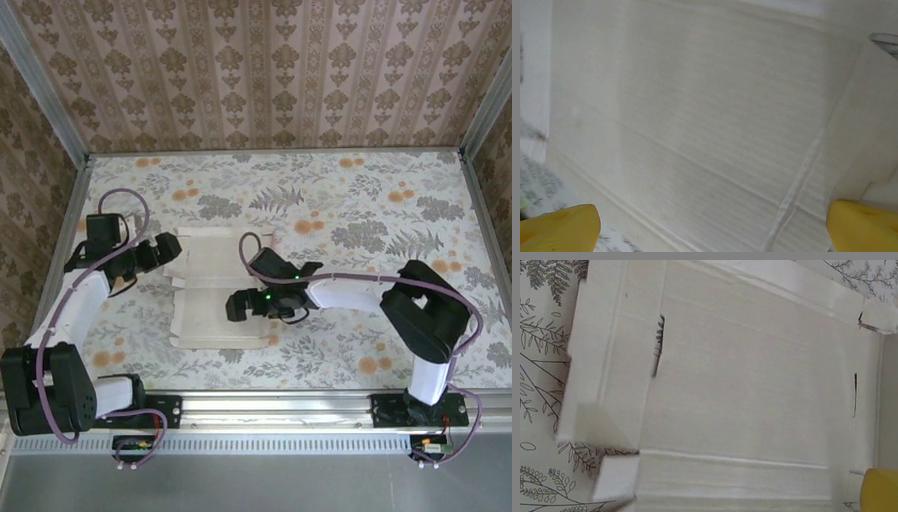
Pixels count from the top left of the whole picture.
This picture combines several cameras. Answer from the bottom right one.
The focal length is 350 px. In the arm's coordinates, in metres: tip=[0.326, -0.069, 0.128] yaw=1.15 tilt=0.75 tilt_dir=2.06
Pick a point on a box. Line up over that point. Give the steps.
Box: at (746, 388)
Where the gripper would land: (581, 446)
Error right in the picture: about 0.117 m
Error up in the picture: about 0.033 m
Picture right, in the arm's axes = (cos(yaw), sin(yaw)) = (cos(1.15), sin(1.15)) = (0.408, 0.913)
Picture up, in the arm's axes = (-sin(yaw), cos(yaw)) = (-0.913, 0.408)
Move = error right * picture right + error up * picture up = 0.117 * (0.408, 0.913) + 0.033 * (-0.913, 0.408) = (0.018, 0.120) m
Goal = tip + move = (0.326, -0.069) + (0.018, 0.120) = (0.344, 0.051) m
Length of the move = sqrt(0.018^2 + 0.120^2) = 0.121 m
Lined up to begin with (within 0.02 m)? 0.121 >= 0.02, so no
